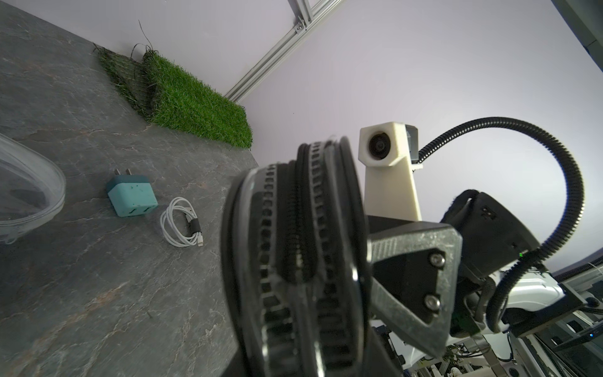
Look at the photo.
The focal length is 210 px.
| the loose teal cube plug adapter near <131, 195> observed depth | 10.4 in |
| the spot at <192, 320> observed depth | 10.6 in |
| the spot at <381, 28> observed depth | 26.4 in |
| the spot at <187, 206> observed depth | 14.4 in |
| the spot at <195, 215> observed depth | 13.8 in |
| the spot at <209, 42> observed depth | 22.2 in |
